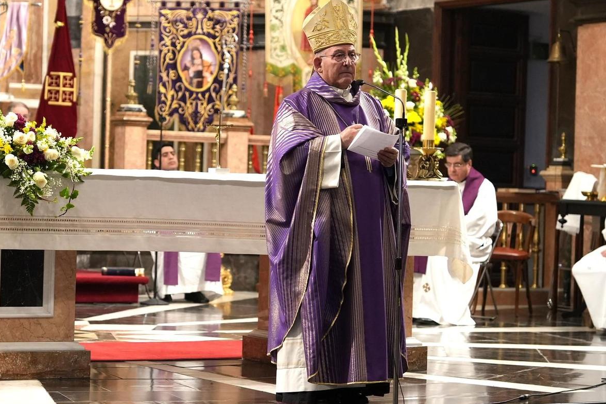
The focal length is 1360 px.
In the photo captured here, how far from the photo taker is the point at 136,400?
585cm

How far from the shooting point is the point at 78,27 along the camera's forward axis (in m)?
14.6

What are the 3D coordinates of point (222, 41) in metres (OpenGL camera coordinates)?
(-0.78, 1.56, -13.20)

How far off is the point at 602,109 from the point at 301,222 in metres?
6.58

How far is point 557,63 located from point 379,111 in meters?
7.20

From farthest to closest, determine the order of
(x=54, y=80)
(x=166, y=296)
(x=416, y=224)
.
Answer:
(x=54, y=80), (x=166, y=296), (x=416, y=224)

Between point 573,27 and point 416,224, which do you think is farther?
point 573,27

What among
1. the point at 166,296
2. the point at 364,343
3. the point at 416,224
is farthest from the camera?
the point at 166,296

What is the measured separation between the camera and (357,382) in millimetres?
5894

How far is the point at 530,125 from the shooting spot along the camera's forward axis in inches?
661

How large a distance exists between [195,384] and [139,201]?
93cm

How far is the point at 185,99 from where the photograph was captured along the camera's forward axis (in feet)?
43.4

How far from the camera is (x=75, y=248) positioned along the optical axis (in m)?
6.42

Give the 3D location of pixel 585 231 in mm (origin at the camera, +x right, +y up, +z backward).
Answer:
(2388, -248, -11645)

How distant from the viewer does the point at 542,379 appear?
7.07 meters

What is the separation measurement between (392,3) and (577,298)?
5.26 meters

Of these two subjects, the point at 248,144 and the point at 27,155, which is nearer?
the point at 27,155

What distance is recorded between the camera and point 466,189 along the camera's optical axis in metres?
10.5

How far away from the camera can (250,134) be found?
12.6 metres

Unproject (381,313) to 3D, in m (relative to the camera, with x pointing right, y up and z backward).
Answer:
(0.34, -0.49, -6.00)

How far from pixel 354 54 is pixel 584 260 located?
469 cm

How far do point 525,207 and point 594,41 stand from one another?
6.15ft

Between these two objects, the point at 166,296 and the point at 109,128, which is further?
the point at 109,128
